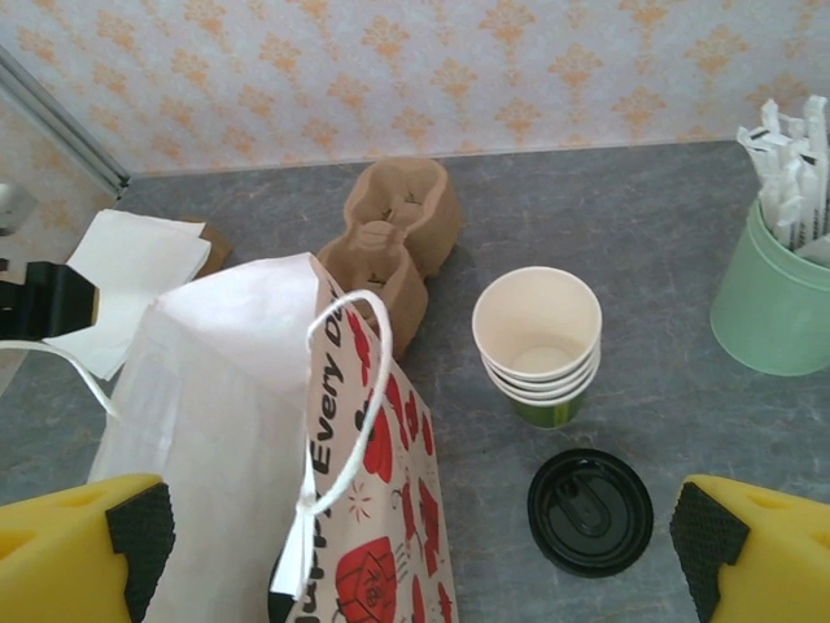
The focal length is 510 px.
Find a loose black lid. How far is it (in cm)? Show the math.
Position in the image: (590, 510)
Edge pixels: (590, 449), (590, 576)
Apparent size = 576 - 449 = 127 px
Actual size ≈ 9.0 cm
Distance from the camera = focal length * actual size / apparent size = 510 * 9.0 / 127 = 36.1 cm
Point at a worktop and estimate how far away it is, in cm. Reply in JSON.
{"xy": [649, 234], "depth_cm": 55.2}
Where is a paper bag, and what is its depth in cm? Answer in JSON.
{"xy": [378, 443], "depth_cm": 30.9}
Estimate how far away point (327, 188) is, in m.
0.725
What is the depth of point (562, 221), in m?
0.590
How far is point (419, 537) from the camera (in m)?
0.365
